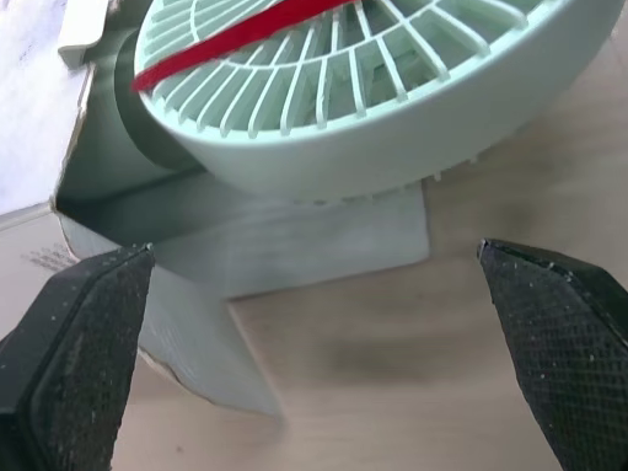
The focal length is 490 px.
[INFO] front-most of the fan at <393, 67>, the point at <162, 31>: The fan at <393, 67>
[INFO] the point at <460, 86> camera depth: 9 centimeters
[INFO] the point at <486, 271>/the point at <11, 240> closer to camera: The point at <486, 271>
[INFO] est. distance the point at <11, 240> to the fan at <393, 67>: 13 centimeters
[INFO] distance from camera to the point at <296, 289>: 18 centimeters
